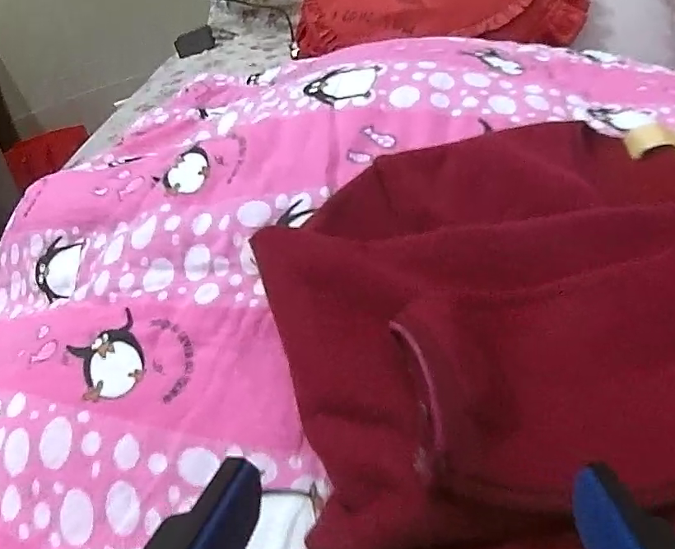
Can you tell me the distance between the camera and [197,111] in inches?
19.33

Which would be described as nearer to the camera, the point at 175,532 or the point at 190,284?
the point at 175,532

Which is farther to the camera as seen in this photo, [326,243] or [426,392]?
[326,243]

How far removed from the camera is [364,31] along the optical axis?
0.614m

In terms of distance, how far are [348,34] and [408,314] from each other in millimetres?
563

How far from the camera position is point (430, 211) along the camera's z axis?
0.226 metres

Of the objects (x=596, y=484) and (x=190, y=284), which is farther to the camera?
(x=190, y=284)

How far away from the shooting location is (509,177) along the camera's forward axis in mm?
230

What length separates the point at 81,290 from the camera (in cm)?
28.0

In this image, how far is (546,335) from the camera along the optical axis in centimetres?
18.3

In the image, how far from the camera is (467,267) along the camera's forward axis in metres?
0.206

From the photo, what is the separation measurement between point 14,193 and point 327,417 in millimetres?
1780

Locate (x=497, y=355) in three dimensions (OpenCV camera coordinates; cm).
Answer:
(6.0, 3.0, 18.1)

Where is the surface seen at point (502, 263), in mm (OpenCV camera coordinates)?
(69, -5, 205)

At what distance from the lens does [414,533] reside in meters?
0.138

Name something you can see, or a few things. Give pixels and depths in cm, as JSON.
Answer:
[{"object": "yellowish label", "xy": [661, 137], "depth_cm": 22.4}, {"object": "pink penguin quilt", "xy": [105, 365], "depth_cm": 22.8}, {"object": "dark red garment", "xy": [642, 332], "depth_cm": 17.2}]

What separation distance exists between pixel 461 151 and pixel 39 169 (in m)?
1.529

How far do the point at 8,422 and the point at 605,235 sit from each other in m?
0.299
